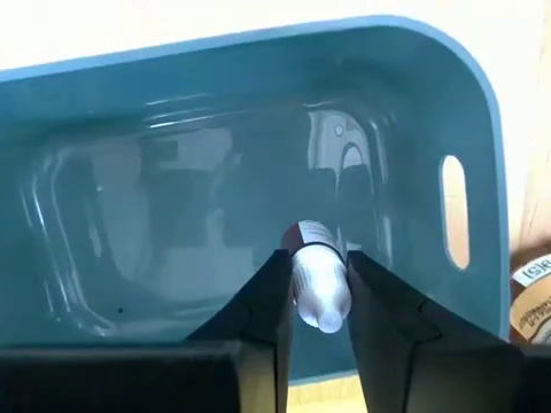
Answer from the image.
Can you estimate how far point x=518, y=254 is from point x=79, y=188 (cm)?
18

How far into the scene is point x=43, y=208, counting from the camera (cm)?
14

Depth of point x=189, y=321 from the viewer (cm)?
16

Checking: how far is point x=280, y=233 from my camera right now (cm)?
15

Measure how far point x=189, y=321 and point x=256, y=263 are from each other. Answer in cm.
4

